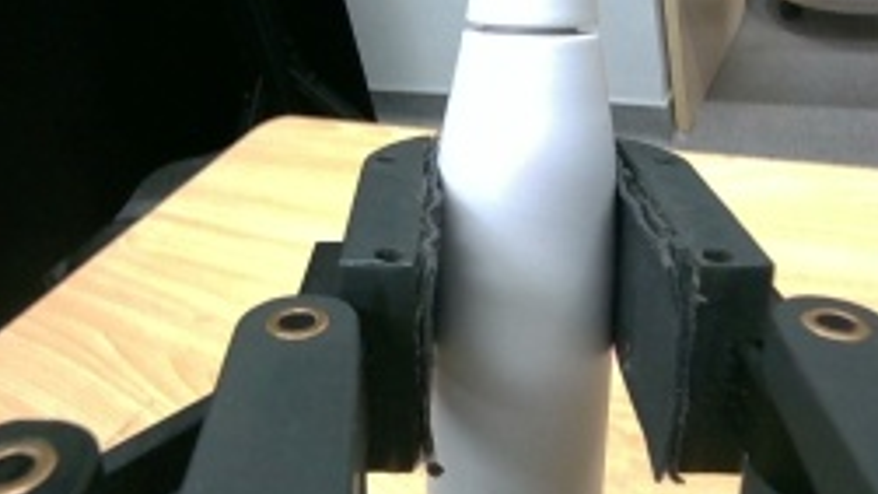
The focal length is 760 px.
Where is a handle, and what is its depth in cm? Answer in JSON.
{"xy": [519, 261], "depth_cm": 9.2}
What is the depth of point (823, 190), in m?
0.393
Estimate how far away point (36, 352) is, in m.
0.428
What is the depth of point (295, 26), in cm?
147.7
